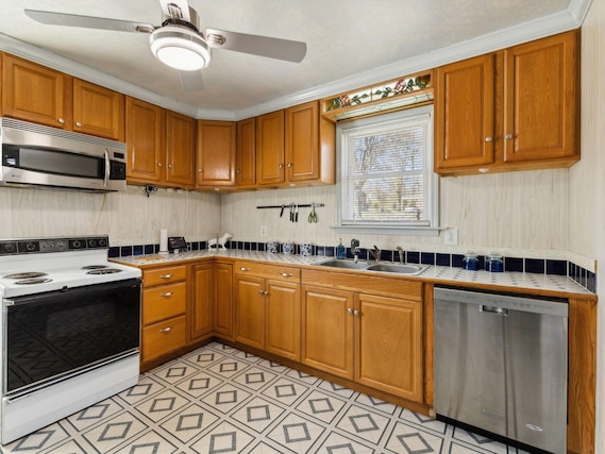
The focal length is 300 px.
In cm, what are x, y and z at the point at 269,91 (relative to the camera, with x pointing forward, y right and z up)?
(286, -31, 127)

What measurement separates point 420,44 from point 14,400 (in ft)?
11.0

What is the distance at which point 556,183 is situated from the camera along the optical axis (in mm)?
2060

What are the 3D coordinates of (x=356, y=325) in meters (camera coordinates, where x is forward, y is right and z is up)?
(2.26, 0.40, -0.73)

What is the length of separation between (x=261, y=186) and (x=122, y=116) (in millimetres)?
1388

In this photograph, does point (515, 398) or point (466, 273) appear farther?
point (466, 273)

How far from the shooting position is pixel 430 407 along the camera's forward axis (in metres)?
2.01

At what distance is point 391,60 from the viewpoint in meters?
2.30

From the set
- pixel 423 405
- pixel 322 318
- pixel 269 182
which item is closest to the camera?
pixel 423 405

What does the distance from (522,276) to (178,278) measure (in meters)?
2.65

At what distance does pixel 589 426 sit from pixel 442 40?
91.8 inches

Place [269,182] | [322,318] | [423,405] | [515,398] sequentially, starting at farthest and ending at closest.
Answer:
[269,182]
[322,318]
[423,405]
[515,398]

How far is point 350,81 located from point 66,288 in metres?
2.60

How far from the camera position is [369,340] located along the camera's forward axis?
2.21 metres

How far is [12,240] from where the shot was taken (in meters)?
2.15

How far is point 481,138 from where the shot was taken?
202 centimetres

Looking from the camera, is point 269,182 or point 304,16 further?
point 269,182

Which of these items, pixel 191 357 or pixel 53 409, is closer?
pixel 53 409

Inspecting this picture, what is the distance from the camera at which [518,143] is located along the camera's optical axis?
6.25 feet

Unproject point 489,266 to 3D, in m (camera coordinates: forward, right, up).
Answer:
(2.18, 1.32, -0.28)

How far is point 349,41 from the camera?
206cm

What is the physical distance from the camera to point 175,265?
2720mm

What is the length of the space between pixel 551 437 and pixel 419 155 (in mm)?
1986
